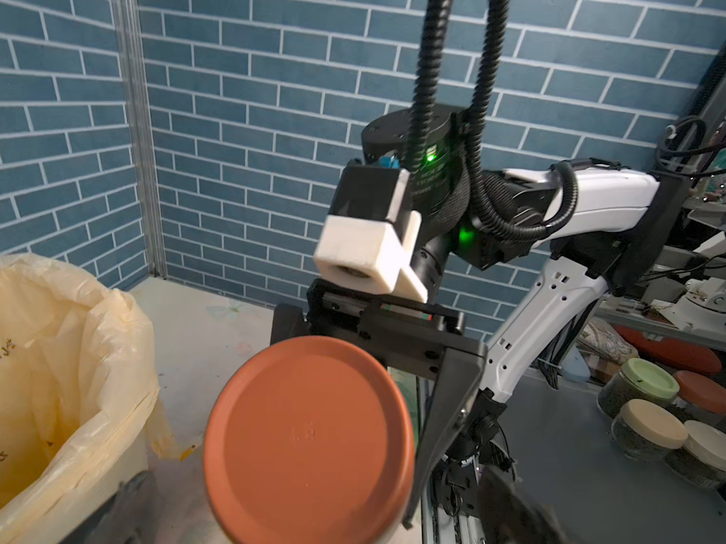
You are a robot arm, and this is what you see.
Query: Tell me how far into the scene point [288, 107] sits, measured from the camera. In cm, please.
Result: About 67.3 centimeters
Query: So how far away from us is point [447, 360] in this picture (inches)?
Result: About 7.2 inches
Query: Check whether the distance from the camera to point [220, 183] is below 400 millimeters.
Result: No
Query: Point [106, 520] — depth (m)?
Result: About 0.060 meters
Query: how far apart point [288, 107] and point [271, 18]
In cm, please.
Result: About 14.1 centimeters
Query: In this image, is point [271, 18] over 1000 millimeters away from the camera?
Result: No
